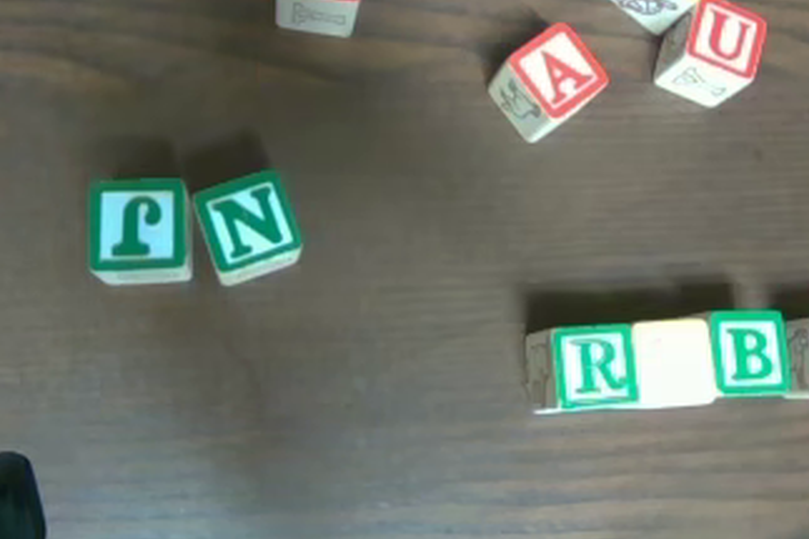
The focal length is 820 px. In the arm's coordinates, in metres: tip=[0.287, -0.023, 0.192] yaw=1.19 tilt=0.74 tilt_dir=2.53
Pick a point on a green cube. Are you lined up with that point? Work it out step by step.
Green cube: pixel (246, 209)
Spot straight below the gripper: (305, 453)
Offset right in the image ≈ -0.025 m
Offset up in the image ≈ 0.078 m
Image right, in the arm's axes = (cos(yaw), sin(yaw)) = (cos(1.19), sin(1.19)) = (0.372, 0.928)
Image up, in the arm's axes = (-sin(yaw), cos(yaw)) = (-0.928, 0.372)
Move = offset right * image right + offset up * image up = -0.025 * (0.372, 0.928) + 0.078 * (-0.928, 0.372) = (-0.082, 0.006) m
Goal = tip + move = (0.287, -0.023) + (-0.082, 0.006) = (0.205, -0.017) m
Distance to move = sqrt((-0.082)^2 + 0.006^2) = 0.082 m
Lined up (within 0.02 m)? 0.082 >= 0.02, so no
